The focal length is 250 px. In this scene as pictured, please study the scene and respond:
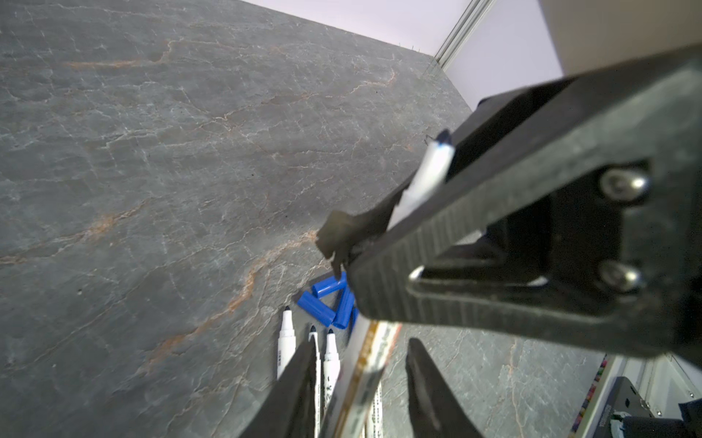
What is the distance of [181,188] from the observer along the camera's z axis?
0.22 metres

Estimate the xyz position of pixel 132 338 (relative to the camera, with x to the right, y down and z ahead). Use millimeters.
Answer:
(-149, 77, 164)

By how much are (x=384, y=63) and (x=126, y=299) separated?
0.55 m

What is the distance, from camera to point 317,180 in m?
0.30

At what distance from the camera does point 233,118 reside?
0.937ft

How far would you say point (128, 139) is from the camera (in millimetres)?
223

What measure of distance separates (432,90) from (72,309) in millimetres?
641

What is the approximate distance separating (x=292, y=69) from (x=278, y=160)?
175mm

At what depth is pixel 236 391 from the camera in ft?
0.57

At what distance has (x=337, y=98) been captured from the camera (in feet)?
1.29

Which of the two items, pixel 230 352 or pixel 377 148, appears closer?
pixel 230 352

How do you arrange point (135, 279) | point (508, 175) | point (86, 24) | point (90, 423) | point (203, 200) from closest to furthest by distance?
point (508, 175), point (90, 423), point (135, 279), point (203, 200), point (86, 24)

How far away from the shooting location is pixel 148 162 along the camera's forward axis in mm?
221

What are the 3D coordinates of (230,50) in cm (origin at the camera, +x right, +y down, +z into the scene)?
(-17.1, -21.2, 33.8)

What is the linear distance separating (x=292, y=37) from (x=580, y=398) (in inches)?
25.56

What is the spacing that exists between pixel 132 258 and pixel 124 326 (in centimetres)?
4.5

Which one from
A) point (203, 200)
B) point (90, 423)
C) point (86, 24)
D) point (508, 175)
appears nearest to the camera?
point (508, 175)

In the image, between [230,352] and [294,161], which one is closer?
[230,352]

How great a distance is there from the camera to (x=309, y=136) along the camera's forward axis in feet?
1.07

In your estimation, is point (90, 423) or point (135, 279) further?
point (135, 279)

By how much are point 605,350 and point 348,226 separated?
0.07 meters

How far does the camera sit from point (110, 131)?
0.22m

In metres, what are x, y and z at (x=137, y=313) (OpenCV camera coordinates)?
(-0.151, 0.063, 0.171)
